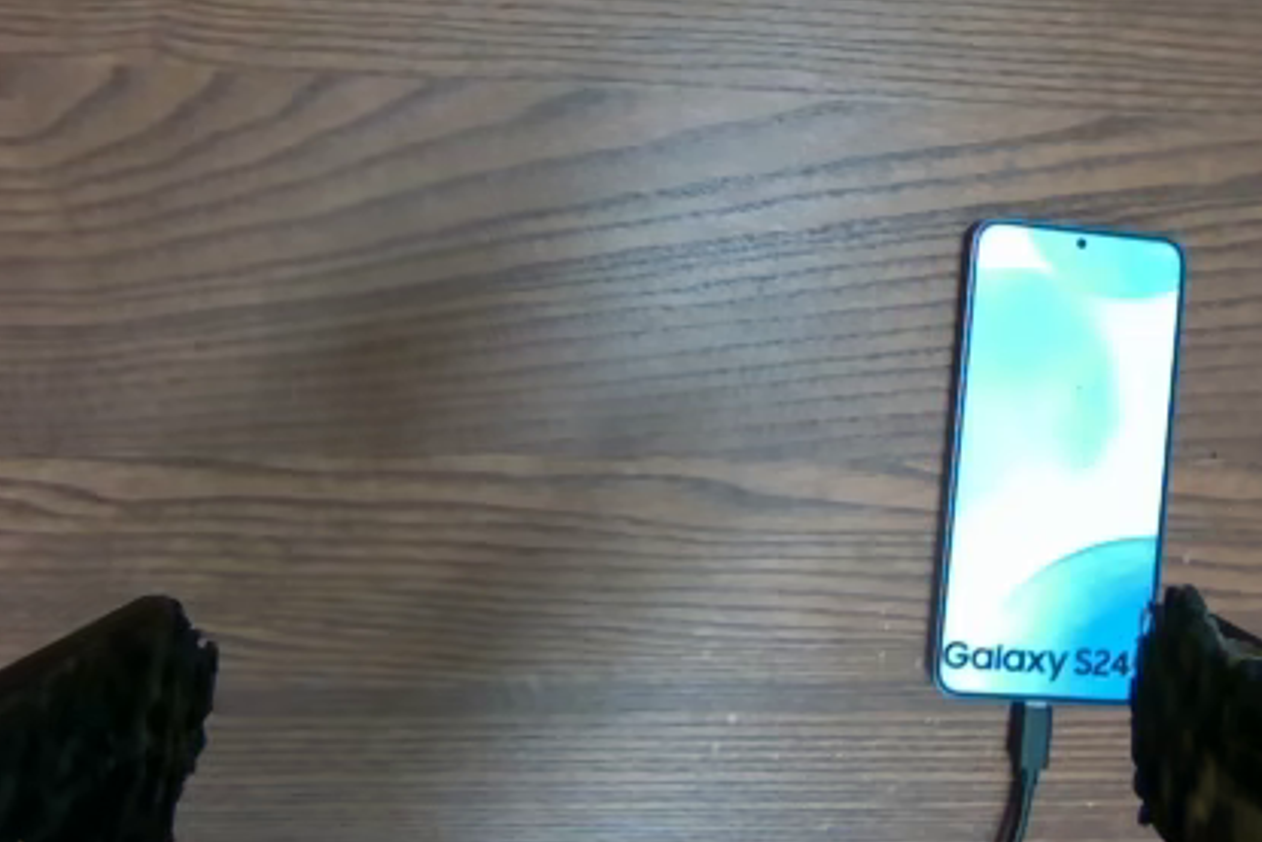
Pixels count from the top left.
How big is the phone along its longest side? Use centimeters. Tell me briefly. In the real world, the longest dimension of the phone is about 15.9cm.
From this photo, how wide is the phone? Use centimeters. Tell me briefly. The physical width of the phone comes out to 7.4cm.
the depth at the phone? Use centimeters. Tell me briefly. The camera sees the phone at a depth of 33.0cm.
